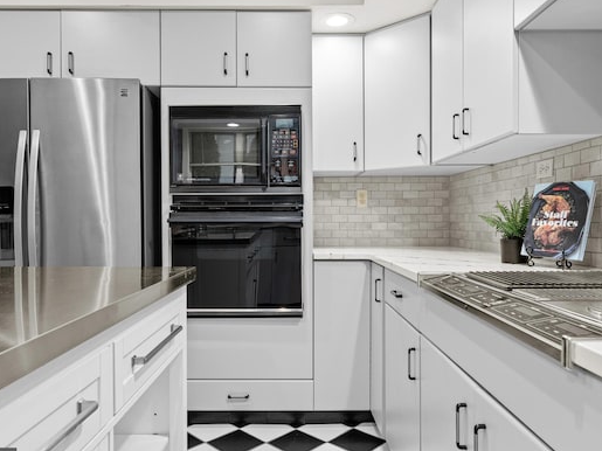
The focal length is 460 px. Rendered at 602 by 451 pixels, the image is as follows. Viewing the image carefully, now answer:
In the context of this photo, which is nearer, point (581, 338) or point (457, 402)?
point (581, 338)

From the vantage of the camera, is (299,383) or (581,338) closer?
(581,338)

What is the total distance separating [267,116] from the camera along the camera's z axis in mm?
2501

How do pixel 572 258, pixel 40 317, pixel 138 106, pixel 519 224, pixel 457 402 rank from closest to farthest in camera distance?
pixel 40 317
pixel 457 402
pixel 572 258
pixel 519 224
pixel 138 106

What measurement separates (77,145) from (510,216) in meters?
2.08

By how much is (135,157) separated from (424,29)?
1689 millimetres

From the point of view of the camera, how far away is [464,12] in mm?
1972

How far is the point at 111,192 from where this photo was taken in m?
2.35

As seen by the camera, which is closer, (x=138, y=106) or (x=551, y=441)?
(x=551, y=441)

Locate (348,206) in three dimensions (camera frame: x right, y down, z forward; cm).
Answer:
(32, -13, 313)

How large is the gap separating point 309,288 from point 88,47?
1.76 meters

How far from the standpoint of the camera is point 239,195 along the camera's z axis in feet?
8.25

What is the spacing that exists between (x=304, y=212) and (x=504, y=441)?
169 cm

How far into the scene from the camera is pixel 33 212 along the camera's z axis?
7.57ft

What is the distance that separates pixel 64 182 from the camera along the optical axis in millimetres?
2355

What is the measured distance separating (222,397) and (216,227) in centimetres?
92

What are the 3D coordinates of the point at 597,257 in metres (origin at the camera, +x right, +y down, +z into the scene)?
(1.07, 0.12, 1.66)

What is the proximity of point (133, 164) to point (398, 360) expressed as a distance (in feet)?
5.19

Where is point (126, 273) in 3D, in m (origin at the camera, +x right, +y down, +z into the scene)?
(-0.47, 0.13, 1.28)

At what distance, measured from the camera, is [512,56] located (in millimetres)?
1576

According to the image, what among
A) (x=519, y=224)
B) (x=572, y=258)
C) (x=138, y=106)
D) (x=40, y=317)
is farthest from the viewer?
(x=138, y=106)

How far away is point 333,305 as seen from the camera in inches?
99.5

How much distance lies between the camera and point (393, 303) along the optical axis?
203cm
